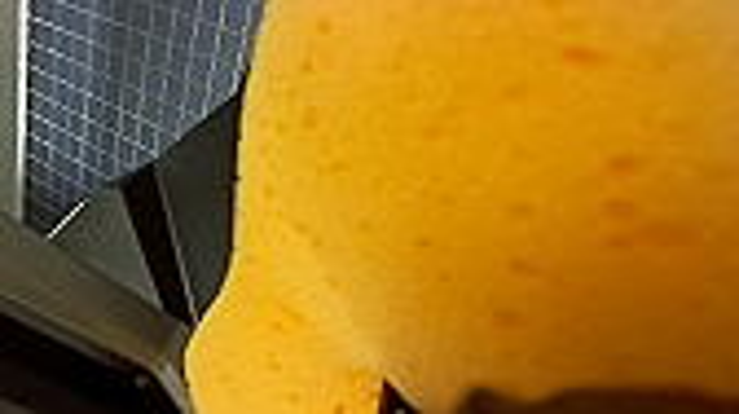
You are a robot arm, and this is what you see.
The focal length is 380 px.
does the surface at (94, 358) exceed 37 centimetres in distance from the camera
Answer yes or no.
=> No.
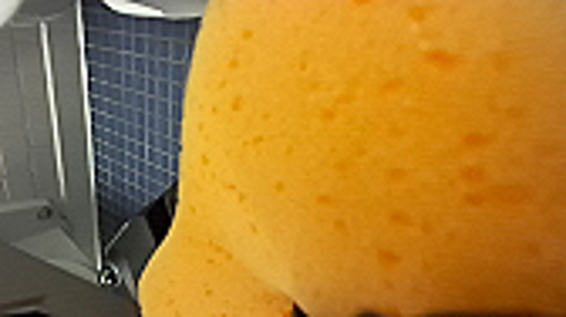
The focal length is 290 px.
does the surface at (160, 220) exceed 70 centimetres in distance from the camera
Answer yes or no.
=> No.
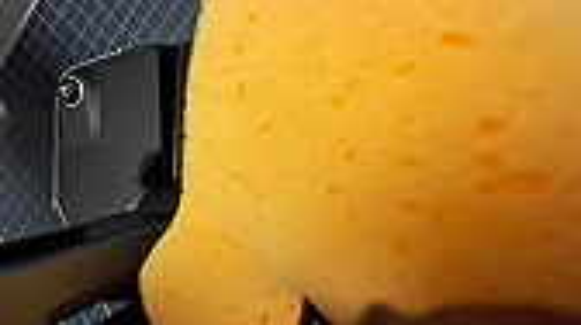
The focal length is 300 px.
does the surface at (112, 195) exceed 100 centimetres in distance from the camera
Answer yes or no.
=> No.
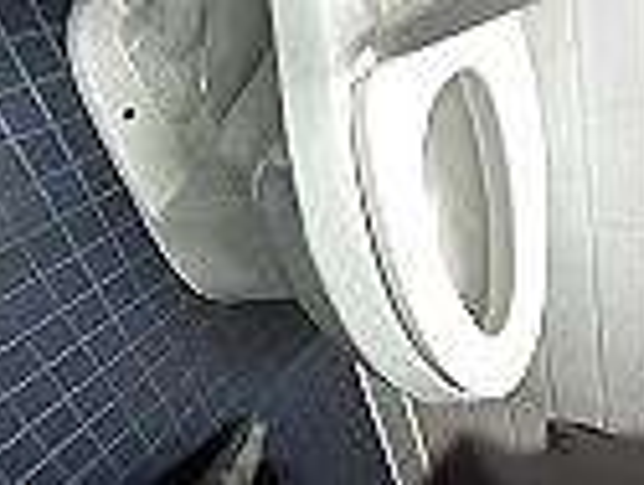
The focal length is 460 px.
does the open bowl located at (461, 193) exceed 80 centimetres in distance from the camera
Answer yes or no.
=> No.
